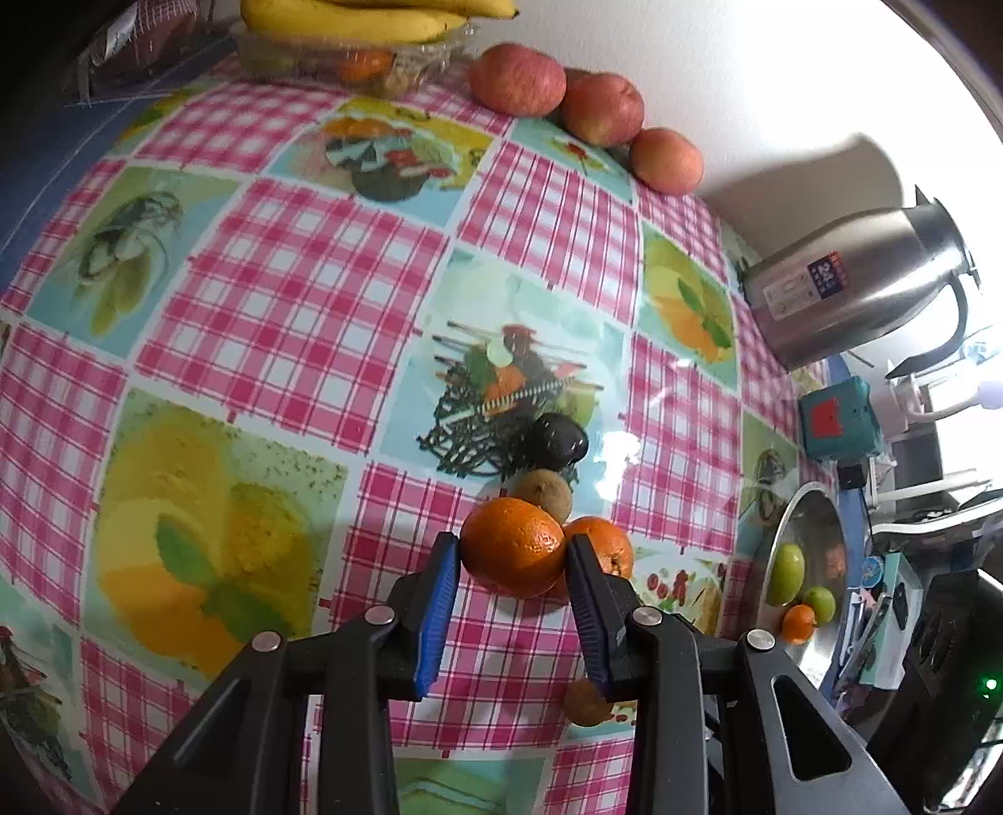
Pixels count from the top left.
1. check: width of the dark fruit at [555, 442] < 6 cm? (Y/N)
Y
2. distance from camera to the tan round fruit at [587, 708]?
14.6 cm
3. I'd like the distance from the camera to the dark fruit at [555, 442].
16.7 cm
4. Quick one: depth of the orange at [509, 541]?
11.1 cm
